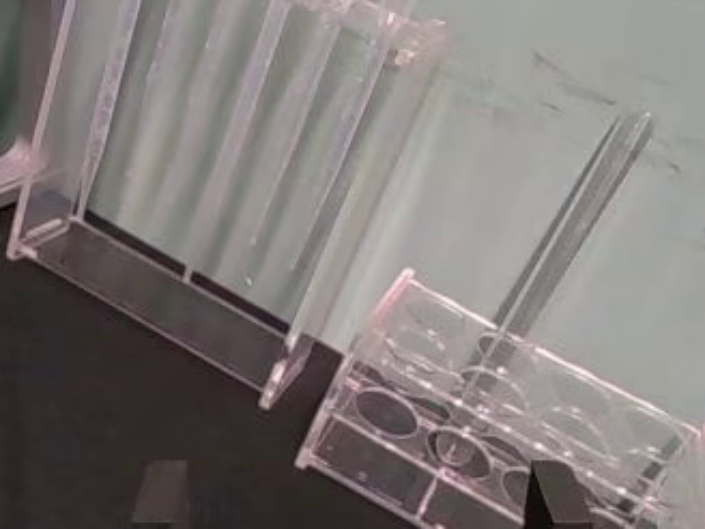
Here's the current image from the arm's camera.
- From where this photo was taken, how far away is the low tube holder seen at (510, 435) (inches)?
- The low tube holder seen at (510, 435) sits about 16.6 inches away.
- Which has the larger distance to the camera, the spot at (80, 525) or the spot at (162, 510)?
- Probably the spot at (80, 525).
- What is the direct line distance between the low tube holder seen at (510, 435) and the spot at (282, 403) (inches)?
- Around 4.5 inches, point to point.
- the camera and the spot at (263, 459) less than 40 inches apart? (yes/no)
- Yes.
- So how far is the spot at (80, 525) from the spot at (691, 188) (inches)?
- They're about 11.1 inches apart.
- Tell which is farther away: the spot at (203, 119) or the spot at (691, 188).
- The spot at (203, 119) lies farther out.
